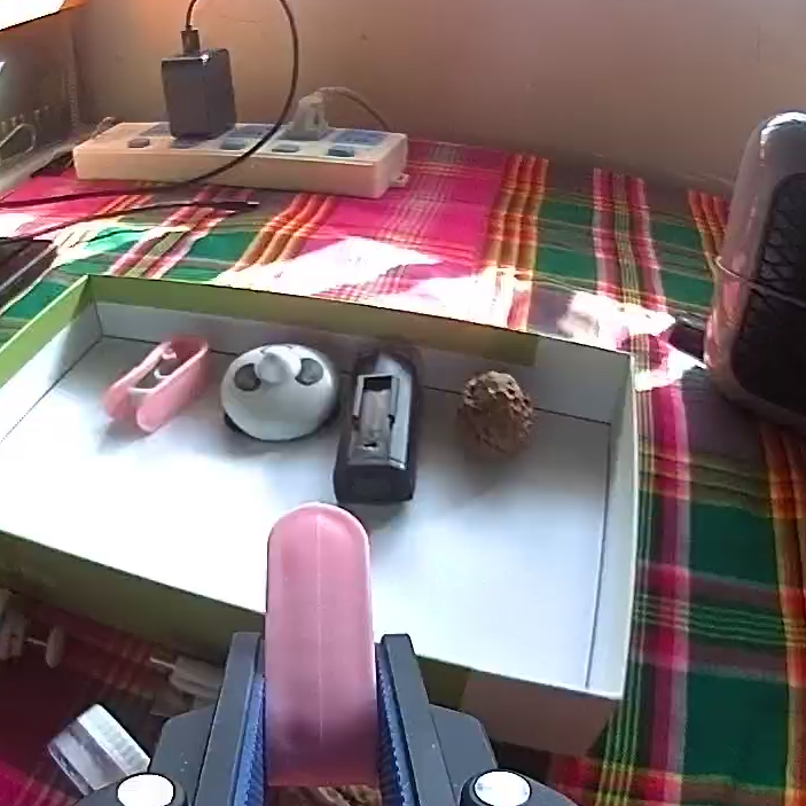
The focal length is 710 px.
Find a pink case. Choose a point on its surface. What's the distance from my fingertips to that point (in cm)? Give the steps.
Where the fingertips would meet: pixel (318, 672), depth ≈ 12.9 cm
Pink case: pixel (320, 627), depth ≈ 11.1 cm
Forward = object depth − fingertip depth = 11.1 − 12.9 = -1.8 cm
Right of the fingertips ≈ 0.0 cm
Down from the fingertips ≈ -1.3 cm
Distance = √(forward² + right² + down²) = √((-1.8)² + 0.0² + (-1.3)²) = 2.2 cm
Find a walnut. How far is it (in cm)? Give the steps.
Location: (492, 405)
Edge pixels: (488, 451), (504, 373)
Apparent span = √((504 − 488)² + (451 − 373)²) = 80 px
True span ≈ 2.8 cm
Depth = focal length × true span ÷ apparent span = 710 × 2.8 ÷ 80 = 24.8 cm
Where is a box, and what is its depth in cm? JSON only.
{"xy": [505, 565], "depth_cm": 21.9}
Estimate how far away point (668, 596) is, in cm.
20.7
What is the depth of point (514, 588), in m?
0.21
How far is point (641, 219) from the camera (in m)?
0.42
